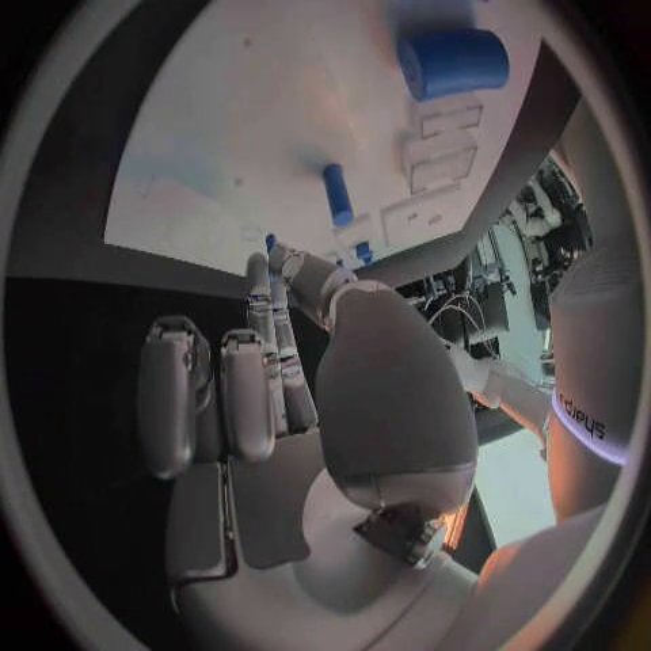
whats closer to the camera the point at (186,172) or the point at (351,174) The point at (186,172).
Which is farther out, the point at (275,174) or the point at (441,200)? The point at (441,200).
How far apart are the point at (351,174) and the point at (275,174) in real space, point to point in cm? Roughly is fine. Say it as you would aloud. Seven centimetres.
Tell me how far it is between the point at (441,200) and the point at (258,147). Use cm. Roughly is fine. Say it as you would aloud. Twenty-three centimetres.
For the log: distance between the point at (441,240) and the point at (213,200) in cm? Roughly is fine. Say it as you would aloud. Forty-two centimetres.
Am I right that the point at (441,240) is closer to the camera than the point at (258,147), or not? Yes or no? No.
